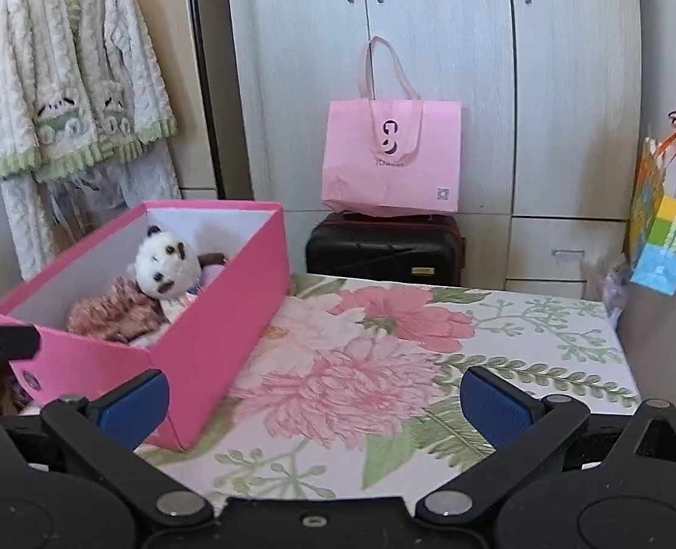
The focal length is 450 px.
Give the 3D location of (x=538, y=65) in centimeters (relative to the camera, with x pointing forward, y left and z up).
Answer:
(92.9, -48.6, 49.6)

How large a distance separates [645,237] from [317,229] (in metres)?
0.73

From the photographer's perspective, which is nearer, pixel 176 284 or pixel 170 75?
pixel 176 284

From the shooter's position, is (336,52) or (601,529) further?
(336,52)

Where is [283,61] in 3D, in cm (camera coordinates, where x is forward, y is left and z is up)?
(105.0, 13.1, 53.6)

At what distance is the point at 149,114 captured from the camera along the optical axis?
3.714ft

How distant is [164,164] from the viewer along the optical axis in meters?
1.32

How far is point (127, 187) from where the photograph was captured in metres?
1.29

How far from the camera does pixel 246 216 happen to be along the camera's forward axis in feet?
1.76

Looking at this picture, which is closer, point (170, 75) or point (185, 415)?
point (185, 415)

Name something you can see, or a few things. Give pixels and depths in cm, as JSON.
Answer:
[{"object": "box", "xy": [221, 324], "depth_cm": 38.2}, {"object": "black suitcase", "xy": [384, 245], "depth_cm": 99.2}, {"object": "panda", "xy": [162, 263], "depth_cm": 44.5}]

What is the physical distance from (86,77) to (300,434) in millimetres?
1084

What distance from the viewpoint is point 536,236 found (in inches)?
44.70

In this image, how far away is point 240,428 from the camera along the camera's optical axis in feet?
1.19

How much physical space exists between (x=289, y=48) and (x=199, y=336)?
3.017 feet

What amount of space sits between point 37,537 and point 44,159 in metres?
1.14

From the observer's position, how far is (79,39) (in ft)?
3.03

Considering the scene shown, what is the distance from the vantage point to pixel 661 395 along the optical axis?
0.76 meters
